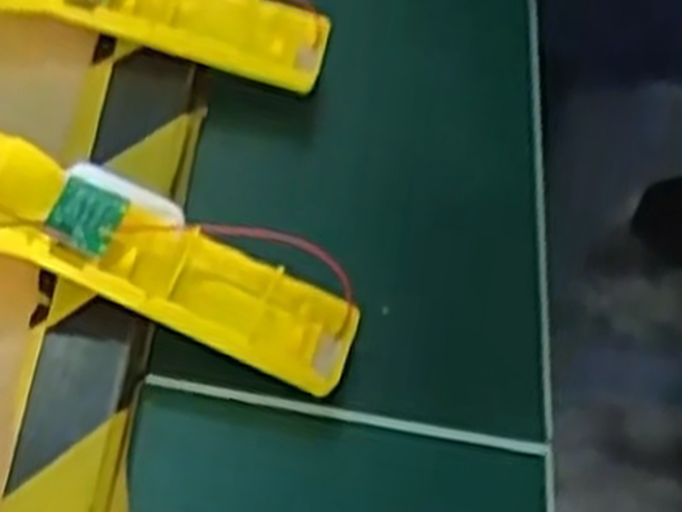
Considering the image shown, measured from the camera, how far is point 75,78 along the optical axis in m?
0.55

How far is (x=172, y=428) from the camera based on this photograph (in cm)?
44.4

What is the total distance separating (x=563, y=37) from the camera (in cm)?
106.3

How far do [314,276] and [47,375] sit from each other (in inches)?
4.32

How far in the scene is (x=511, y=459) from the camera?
1.568 feet

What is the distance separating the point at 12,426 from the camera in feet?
1.36

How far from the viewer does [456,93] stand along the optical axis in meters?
0.62

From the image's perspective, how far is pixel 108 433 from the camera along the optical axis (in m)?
0.42

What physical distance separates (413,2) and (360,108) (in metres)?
0.08

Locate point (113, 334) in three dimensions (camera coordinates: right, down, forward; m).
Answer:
(-0.085, 0.029, 0.448)

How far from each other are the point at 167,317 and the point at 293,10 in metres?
0.18

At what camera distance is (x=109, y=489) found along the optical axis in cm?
40.9

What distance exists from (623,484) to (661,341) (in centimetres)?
28.9

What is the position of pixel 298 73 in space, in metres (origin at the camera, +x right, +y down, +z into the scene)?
(-0.020, -0.082, 0.564)

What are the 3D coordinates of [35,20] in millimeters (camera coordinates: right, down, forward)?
(-138, -107, 552)

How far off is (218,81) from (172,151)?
0.05 m

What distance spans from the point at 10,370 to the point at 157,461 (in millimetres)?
63

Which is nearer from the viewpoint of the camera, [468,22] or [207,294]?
[207,294]

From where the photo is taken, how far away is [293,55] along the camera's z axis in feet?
1.83
